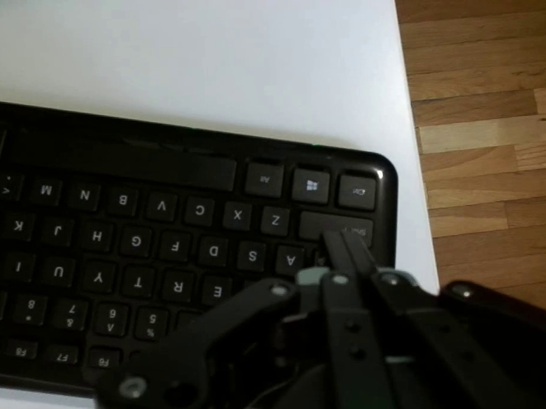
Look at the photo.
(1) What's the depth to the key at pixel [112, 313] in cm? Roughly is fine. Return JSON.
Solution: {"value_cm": 21}
